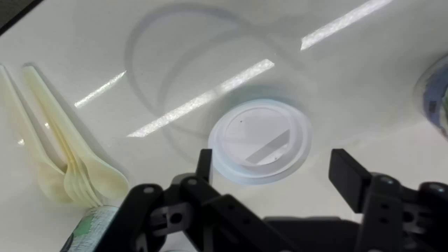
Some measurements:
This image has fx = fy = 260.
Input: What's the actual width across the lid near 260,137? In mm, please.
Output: Something like 99 millimeters.
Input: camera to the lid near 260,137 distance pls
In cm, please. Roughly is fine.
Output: The lid near 260,137 sits about 24 centimeters away.
